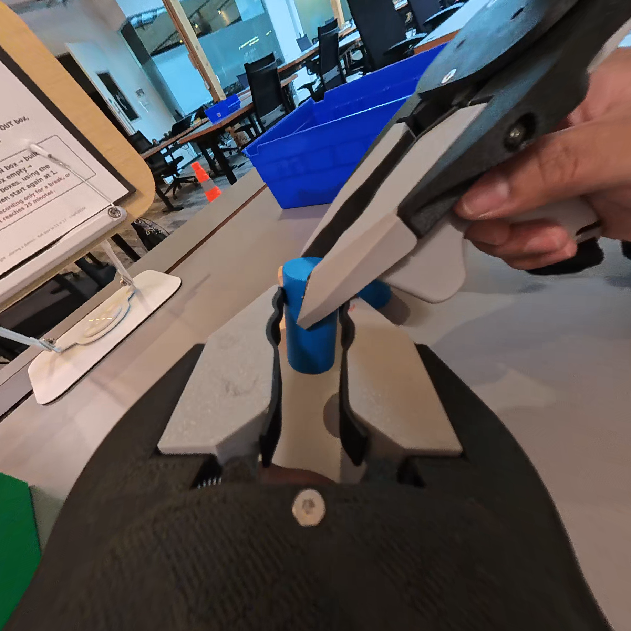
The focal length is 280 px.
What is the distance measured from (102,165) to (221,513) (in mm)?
404

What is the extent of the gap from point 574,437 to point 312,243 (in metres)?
0.159

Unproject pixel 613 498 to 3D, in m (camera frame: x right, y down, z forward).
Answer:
(0.123, 0.075, 0.117)

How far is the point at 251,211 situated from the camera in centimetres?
52.2

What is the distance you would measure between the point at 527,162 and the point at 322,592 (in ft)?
0.415

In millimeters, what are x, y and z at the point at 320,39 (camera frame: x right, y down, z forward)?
(45, -2881, 2870)

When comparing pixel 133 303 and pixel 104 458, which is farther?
pixel 133 303

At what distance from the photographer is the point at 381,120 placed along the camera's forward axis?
28.9cm

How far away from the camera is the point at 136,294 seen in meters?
0.443

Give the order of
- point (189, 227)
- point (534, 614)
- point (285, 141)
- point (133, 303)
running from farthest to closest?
point (189, 227), point (133, 303), point (285, 141), point (534, 614)

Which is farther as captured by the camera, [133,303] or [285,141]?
[133,303]

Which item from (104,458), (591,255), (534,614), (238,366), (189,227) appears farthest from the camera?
(189,227)

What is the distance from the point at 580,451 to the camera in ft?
0.426

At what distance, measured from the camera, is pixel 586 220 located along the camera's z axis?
13.2 cm

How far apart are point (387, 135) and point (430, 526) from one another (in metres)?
0.161

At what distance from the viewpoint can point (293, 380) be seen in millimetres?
218

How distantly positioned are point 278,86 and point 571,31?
3.417 m

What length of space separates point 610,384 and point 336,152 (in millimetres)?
332

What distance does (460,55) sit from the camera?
11.0cm

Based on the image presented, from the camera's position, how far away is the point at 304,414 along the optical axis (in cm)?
19.5

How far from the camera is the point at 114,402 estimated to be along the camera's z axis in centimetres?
28.3

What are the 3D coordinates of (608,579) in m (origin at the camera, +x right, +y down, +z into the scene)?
(0.107, 0.096, 0.104)

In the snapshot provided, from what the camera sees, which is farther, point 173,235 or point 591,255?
point 173,235
